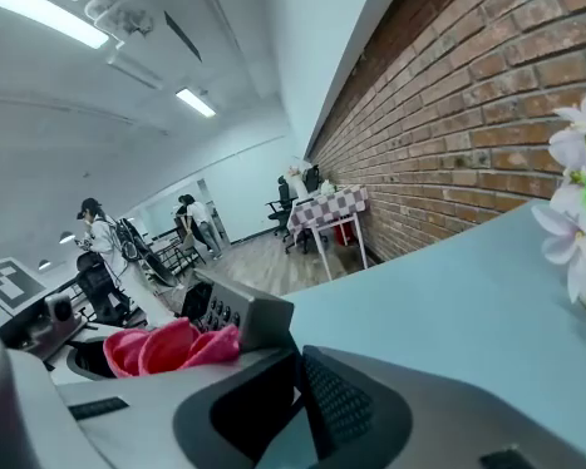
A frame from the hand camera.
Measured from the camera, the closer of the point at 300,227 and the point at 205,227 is the point at 300,227.
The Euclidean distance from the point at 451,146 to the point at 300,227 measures 1.09 m.
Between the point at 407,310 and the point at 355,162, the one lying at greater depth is the point at 355,162.
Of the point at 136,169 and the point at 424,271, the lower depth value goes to the point at 424,271.
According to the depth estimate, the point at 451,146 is 0.47 m from the camera.
